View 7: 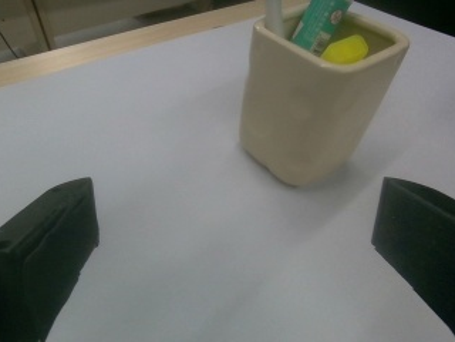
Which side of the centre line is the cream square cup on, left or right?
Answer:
right
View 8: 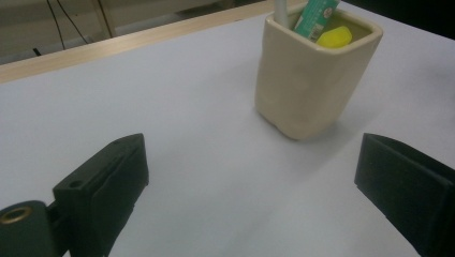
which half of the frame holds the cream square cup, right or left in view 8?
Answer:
right
